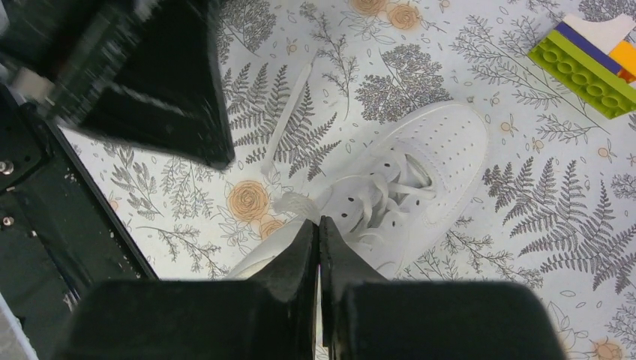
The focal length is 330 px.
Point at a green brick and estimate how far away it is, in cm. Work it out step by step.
Pixel: (583, 75)
Opposite edges: (574, 92), (596, 62)
Size in the image = √((596 − 574)² + (92 − 62)²) = 37 px
Actual size ≈ 3.2 cm
Depth = focal length × actual size / size in the image = 330 × 3.2 / 37 = 28.5 cm
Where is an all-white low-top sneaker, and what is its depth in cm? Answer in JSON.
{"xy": [396, 204], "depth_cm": 22.0}
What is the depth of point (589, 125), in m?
0.297
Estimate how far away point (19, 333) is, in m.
0.309
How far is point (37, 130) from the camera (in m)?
0.336
